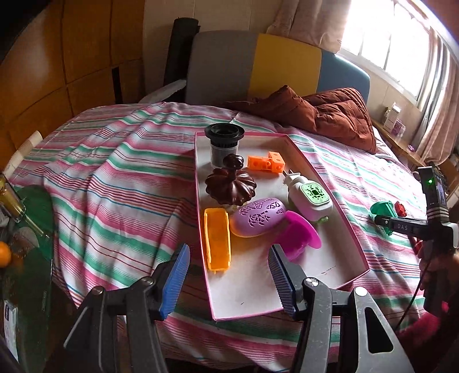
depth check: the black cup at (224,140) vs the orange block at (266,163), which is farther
the orange block
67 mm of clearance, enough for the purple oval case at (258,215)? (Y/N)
Y
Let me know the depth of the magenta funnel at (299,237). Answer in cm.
17 cm
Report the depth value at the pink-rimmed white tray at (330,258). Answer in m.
0.19 m
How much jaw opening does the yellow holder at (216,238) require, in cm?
3 cm
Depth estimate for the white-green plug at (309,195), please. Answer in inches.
8 in
